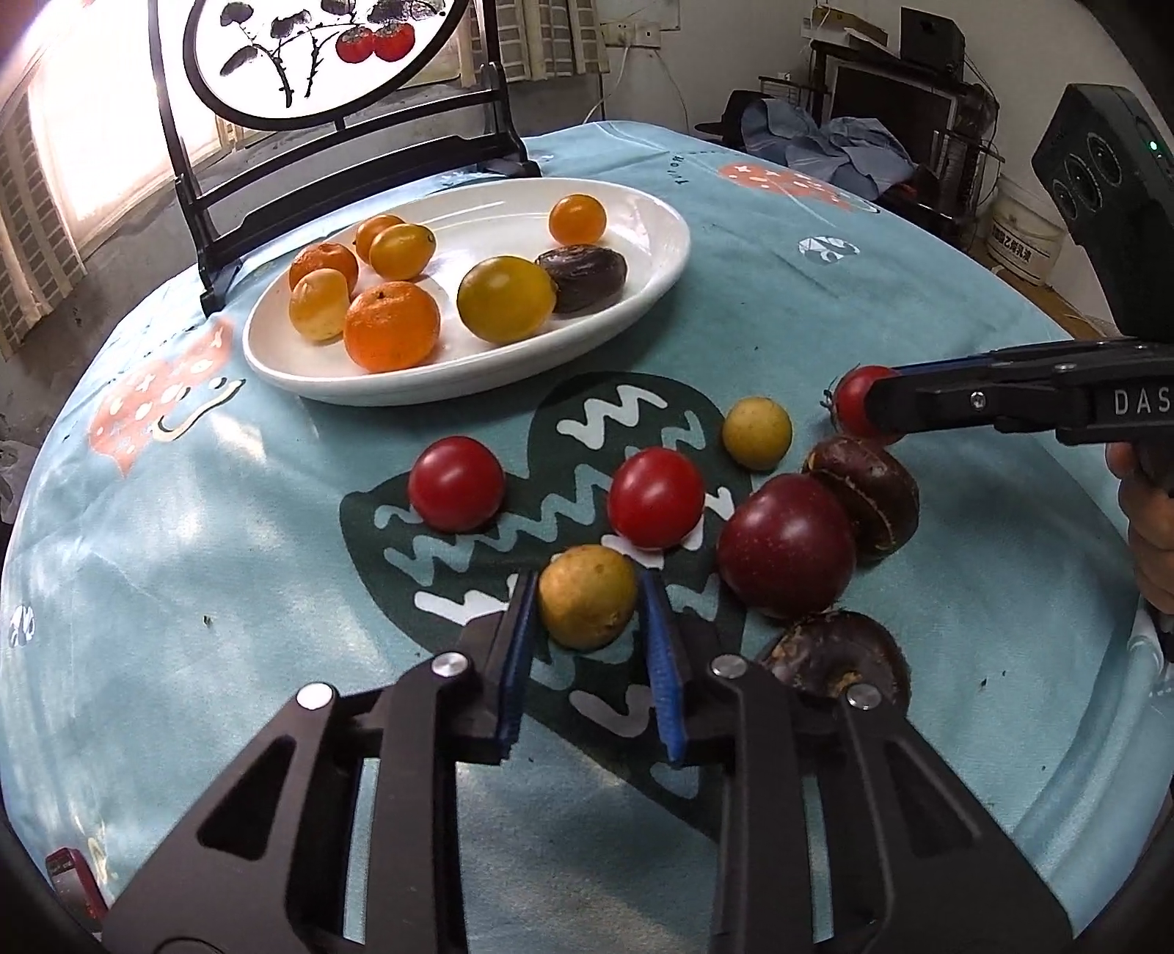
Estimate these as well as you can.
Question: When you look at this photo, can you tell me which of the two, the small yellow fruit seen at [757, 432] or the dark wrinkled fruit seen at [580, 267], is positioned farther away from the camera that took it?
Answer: The dark wrinkled fruit sits farther back.

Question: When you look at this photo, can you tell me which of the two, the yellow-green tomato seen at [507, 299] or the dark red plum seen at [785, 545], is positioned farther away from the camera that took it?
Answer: The yellow-green tomato sits farther back.

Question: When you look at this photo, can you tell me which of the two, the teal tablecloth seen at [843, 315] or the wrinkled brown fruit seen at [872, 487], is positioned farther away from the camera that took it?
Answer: The teal tablecloth sits farther back.

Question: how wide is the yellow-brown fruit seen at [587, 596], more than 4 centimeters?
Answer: No

